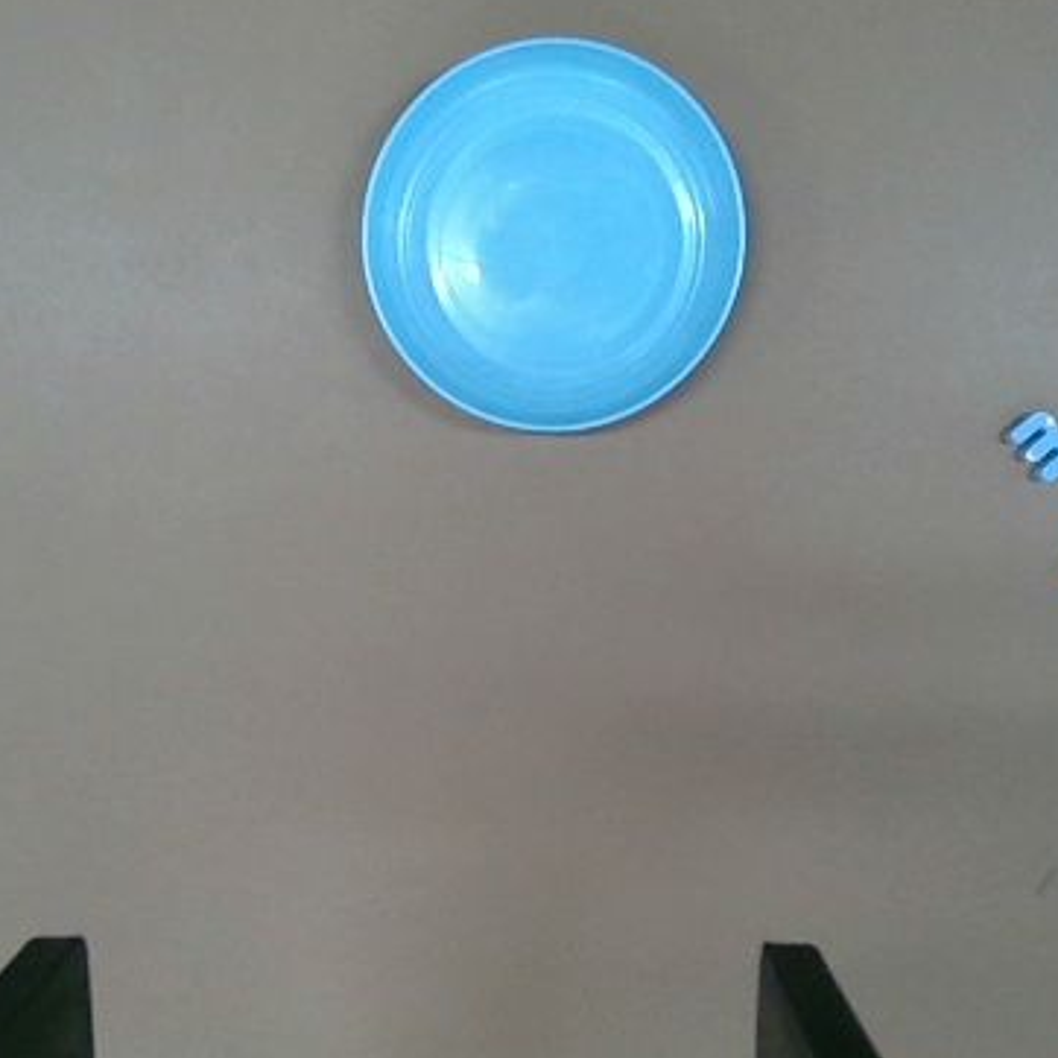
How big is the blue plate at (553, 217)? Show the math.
Actual span ≈ 19.8 cm
Opposite edges: (553, 39), (553, 431)
Apparent span = 431 - 39 = 392 px
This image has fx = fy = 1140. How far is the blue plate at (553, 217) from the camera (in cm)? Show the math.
Depth = focal length × actual span / apparent span = 1140 × 19.8 / 392 = 57.6 cm
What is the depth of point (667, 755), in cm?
65.4
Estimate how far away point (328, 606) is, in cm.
64.2
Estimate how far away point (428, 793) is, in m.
0.658
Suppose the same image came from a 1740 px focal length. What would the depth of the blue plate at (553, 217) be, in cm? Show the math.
Depth = focal length × actual span / apparent span = 1740 × 19.8 / 392 = 87.9 cm
